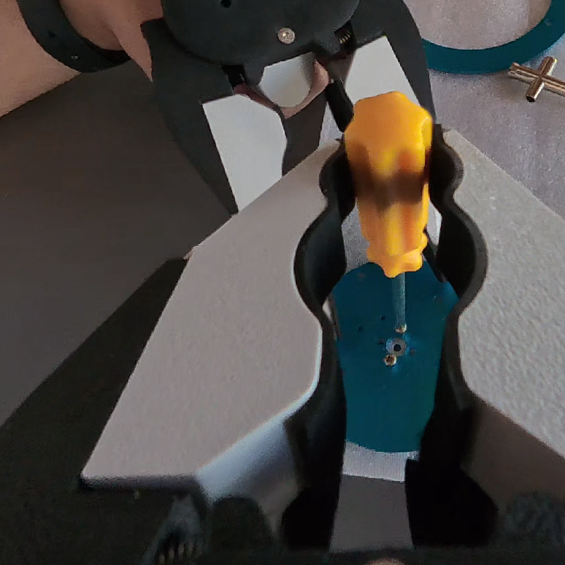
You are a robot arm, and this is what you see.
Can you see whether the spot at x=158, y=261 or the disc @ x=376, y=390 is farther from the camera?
The spot at x=158, y=261.
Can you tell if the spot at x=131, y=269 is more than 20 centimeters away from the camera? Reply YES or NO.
YES.
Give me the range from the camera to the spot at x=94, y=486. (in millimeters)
Roughly 72 millimeters.
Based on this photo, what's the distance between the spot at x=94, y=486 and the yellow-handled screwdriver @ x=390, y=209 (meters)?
Roughly 0.074 meters.
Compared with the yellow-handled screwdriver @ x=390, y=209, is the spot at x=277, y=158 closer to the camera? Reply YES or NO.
NO.
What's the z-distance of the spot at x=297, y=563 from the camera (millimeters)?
Roughly 58 millimeters.
